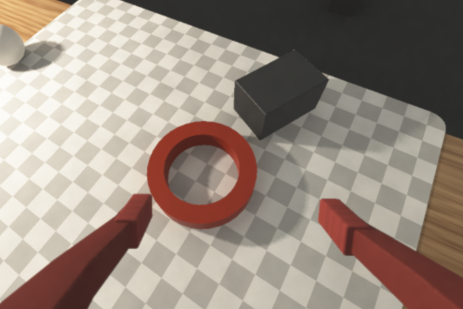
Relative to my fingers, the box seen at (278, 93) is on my right.
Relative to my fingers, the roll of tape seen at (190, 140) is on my left.
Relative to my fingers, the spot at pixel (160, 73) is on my left.
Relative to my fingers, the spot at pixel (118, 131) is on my left.
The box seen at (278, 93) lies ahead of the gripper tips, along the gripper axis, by 6.1 in.
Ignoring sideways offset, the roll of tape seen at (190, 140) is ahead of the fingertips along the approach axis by 6.5 in.
